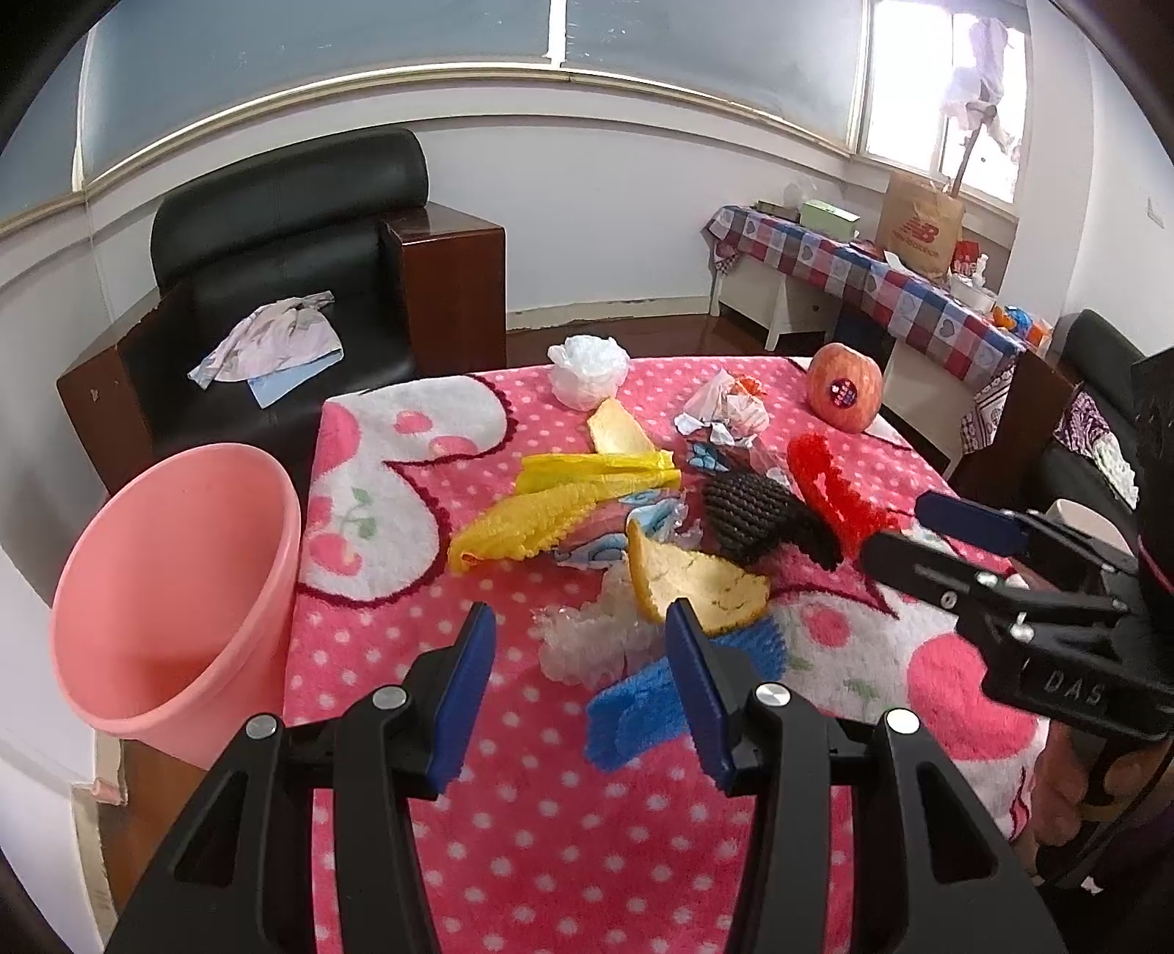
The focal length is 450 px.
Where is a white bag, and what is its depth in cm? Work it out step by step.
Position in the image: (588, 372)
Endpoints: (588, 335), (588, 410)
Span in pixels = 410 - 335 = 75 px
True span ~ 5.6 cm
Distance from the camera = focal length * true span / span in pixels = 450 * 5.6 / 75 = 33.6 cm
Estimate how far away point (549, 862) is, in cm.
13.6
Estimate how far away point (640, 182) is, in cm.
137.5
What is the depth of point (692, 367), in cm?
40.6
